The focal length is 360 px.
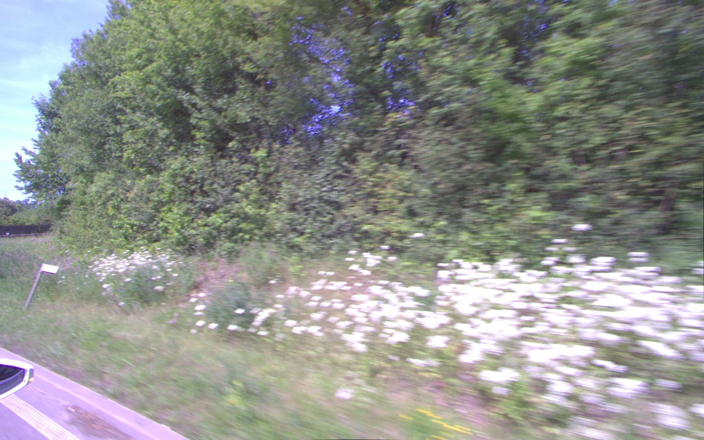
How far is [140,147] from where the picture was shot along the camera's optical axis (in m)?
12.0

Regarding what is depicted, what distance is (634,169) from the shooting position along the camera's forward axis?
4656 millimetres

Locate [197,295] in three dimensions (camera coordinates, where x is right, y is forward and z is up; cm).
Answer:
(-325, 757, -140)

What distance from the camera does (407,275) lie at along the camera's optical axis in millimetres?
5561

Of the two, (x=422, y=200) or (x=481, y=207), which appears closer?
(x=481, y=207)

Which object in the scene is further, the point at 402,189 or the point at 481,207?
the point at 402,189

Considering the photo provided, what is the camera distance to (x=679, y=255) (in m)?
4.00

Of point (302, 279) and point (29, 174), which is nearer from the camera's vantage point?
point (302, 279)

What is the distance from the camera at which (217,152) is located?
400 inches

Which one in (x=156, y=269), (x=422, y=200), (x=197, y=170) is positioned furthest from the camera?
(x=197, y=170)

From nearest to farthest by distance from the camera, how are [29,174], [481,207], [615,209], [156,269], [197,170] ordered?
[615,209]
[481,207]
[156,269]
[197,170]
[29,174]

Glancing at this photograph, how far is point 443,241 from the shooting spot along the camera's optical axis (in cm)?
570

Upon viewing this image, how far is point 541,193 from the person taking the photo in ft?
18.0

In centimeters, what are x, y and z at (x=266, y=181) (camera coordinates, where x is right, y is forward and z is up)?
(-210, 882, 107)

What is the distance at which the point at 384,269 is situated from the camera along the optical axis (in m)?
6.02

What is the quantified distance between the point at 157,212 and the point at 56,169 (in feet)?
73.8

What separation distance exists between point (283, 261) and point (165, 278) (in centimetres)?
265

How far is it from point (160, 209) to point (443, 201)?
30.3 ft

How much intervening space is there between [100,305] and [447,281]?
729 centimetres

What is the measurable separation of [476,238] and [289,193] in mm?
4248

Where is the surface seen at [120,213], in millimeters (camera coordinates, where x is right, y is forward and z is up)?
(-8715, 13517, 460)

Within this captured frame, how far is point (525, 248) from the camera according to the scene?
472 centimetres

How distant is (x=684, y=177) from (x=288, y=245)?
6408 millimetres
